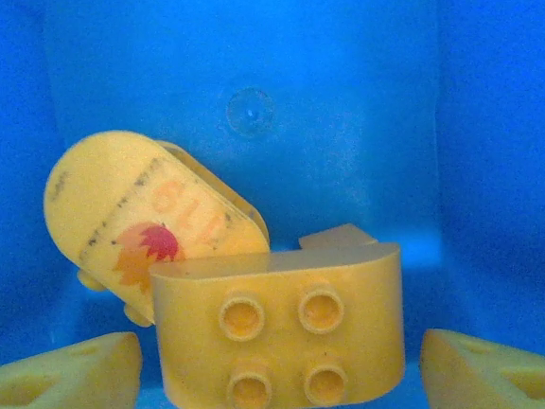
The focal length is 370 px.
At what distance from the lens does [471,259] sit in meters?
0.113

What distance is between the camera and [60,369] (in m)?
0.070

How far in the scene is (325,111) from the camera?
124 millimetres

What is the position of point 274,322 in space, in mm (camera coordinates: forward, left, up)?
(79, -1, -25)

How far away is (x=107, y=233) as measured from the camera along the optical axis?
9.4cm

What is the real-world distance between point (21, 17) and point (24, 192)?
0.172 feet

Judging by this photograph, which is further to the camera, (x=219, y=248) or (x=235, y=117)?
(x=235, y=117)

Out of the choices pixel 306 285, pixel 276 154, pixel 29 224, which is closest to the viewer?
pixel 306 285

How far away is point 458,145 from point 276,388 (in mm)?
88

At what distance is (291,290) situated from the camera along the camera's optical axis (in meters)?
0.079

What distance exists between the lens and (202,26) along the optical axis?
0.122 metres

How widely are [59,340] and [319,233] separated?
0.290 ft

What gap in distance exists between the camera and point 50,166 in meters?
0.117

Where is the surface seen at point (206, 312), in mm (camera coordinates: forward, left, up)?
(79, 14, -23)

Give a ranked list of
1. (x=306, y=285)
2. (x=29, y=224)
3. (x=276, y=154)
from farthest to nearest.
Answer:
(x=276, y=154)
(x=29, y=224)
(x=306, y=285)

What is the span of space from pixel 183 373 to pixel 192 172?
1.89 inches

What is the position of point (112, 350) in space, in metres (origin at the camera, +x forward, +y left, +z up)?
(0.079, 0.035, -0.032)

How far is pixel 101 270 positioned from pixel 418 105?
0.359ft

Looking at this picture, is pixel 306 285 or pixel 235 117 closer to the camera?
pixel 306 285

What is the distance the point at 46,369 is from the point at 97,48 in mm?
98

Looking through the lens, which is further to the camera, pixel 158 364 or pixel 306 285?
pixel 158 364

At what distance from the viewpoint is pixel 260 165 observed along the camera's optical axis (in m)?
0.126

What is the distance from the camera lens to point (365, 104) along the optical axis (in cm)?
12.4
